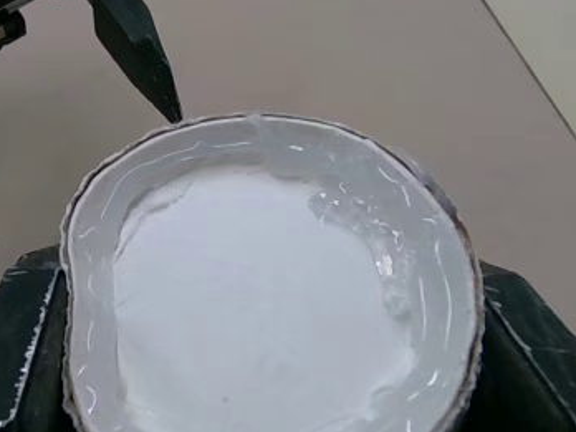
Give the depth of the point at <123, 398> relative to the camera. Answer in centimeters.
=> 6.9 cm
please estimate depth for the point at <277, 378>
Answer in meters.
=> 0.075 m
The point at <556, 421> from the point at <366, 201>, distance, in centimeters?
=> 3.5 cm
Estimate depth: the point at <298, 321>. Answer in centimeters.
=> 7.9 cm
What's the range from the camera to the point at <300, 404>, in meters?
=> 0.072 m
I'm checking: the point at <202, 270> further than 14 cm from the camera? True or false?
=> false
